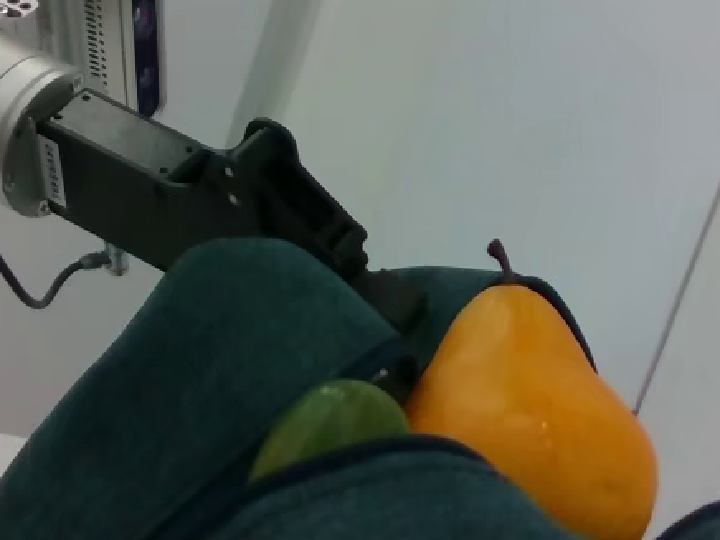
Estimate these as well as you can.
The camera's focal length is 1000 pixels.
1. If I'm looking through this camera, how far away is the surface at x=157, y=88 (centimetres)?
47.1 cm
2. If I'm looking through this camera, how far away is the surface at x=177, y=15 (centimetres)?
129.9 cm
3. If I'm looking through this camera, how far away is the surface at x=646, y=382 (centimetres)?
58.2 cm
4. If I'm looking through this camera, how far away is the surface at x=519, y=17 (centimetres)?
77.7 cm
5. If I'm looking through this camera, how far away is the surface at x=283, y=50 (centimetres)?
127.7 cm
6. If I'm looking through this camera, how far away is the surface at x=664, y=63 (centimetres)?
62.8 cm
